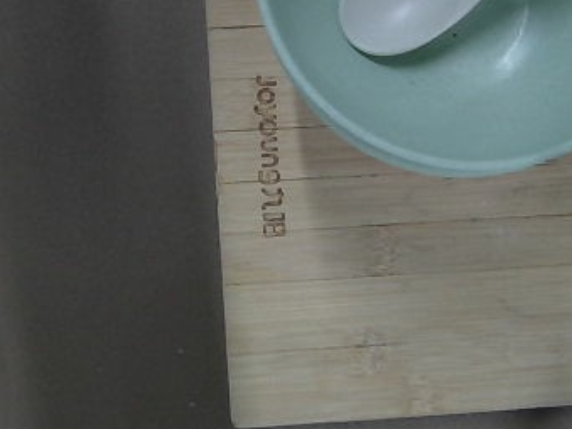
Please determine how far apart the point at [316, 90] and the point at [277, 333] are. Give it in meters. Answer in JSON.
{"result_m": 0.147}
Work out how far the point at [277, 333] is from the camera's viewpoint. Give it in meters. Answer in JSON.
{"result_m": 0.349}
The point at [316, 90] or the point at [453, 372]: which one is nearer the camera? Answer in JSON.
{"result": "point at [316, 90]"}
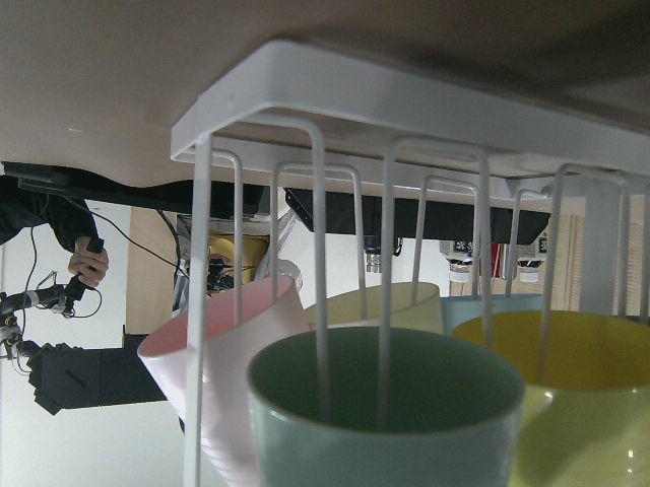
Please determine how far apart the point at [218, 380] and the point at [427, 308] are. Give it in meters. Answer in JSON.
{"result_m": 0.102}
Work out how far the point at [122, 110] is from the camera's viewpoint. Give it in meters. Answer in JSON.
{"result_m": 0.184}
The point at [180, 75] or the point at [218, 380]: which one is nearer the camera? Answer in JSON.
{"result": "point at [180, 75]"}
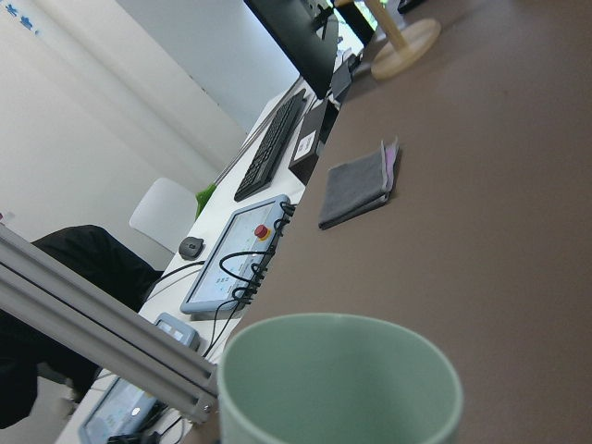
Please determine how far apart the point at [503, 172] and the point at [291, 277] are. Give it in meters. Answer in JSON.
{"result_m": 0.302}
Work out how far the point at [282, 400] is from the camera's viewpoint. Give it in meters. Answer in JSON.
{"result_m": 0.162}
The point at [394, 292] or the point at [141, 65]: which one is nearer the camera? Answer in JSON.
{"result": "point at [394, 292]"}
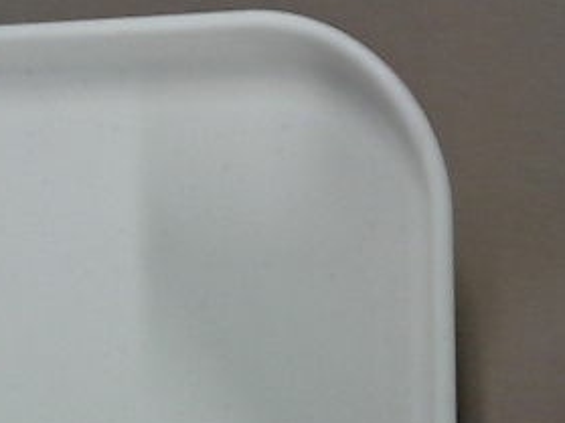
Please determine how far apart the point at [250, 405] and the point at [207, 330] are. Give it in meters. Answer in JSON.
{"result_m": 0.017}
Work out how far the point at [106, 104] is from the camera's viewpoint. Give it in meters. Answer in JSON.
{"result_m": 0.205}
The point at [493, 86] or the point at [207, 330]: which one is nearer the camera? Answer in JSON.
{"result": "point at [207, 330]"}
